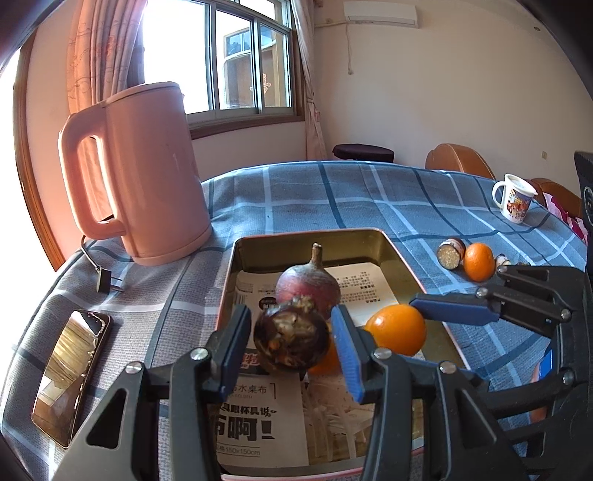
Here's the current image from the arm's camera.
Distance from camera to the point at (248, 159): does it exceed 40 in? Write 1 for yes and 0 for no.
1
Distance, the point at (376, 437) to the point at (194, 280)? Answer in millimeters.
Straight line: 222 mm.
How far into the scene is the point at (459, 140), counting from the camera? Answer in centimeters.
169.9 cm.
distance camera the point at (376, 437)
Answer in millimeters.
About 43 mm from the camera.
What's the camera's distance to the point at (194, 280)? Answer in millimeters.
Maybe 225 mm.
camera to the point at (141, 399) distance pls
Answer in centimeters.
That's 5.1 cm.
